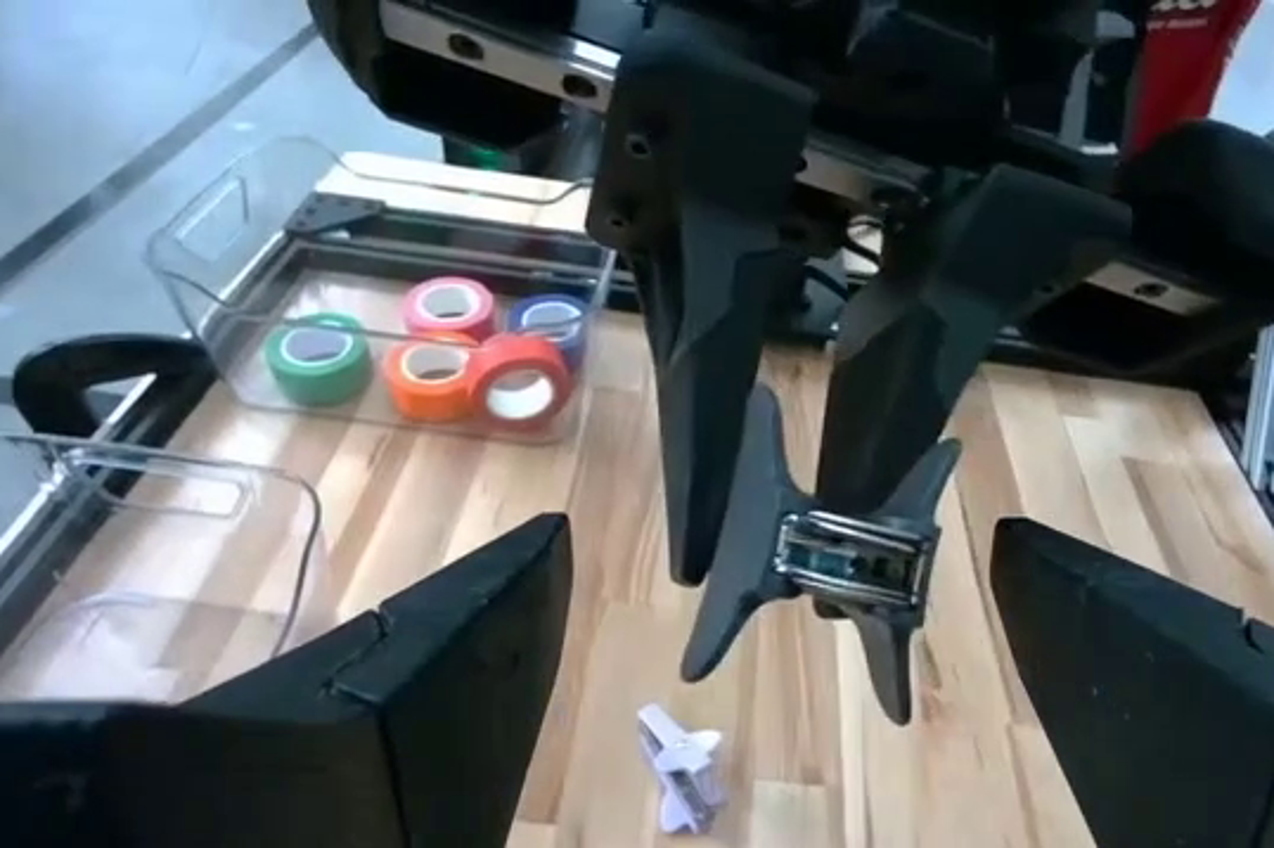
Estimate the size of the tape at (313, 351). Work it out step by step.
Actual size ≈ 6.0 cm
Edges: (305, 319), (334, 404)
Apparent size = sqrt((334 - 305)^2 + (404 - 319)^2) = 90 px
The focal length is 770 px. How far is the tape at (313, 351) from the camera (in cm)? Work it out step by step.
Distance from the camera = focal length * actual size / apparent size = 770 * 6.0 / 90 = 51.3 cm
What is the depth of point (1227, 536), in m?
0.519
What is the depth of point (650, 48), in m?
0.114
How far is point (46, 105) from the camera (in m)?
2.373
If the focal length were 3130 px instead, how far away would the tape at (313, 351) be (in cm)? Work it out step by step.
Distance from the camera = focal length * actual size / apparent size = 3130 * 6.0 / 90 = 208.7 cm
